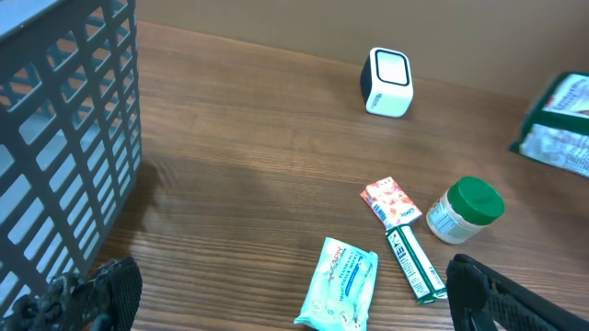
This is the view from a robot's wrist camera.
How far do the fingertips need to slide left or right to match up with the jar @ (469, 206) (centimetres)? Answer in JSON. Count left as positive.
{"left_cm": -22.0}
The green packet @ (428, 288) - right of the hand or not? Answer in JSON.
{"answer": true}
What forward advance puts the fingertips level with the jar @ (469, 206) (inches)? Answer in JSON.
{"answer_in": 9.6}
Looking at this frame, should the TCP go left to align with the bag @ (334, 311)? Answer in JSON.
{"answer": false}
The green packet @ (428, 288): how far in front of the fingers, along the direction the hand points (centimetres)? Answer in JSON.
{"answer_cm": 18.3}
